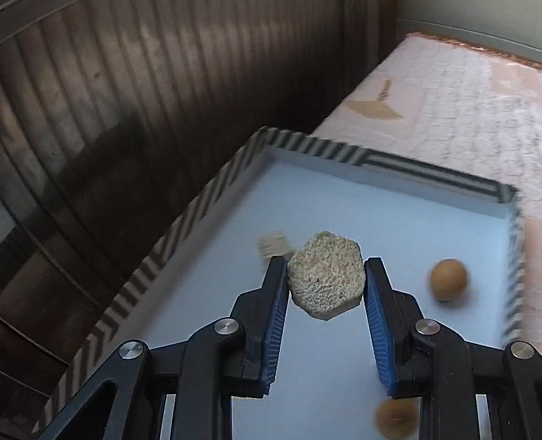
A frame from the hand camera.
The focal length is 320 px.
### Say whether the spot at (360, 386) sits closer to the lens than the spot at (136, 180) does. True or false?
True

### Taking depth into account, what's the distance between the spot at (86, 344) and the spot at (360, 208)? (in cm) A rough figure will do.
22

### How much farther than the spot at (252, 404) is the spot at (360, 208) from the camera? (in cm) A rough figure will do.
8

### Which has the larger distance to the camera, the spot at (252, 406) or the spot at (182, 115)?
spot at (182, 115)

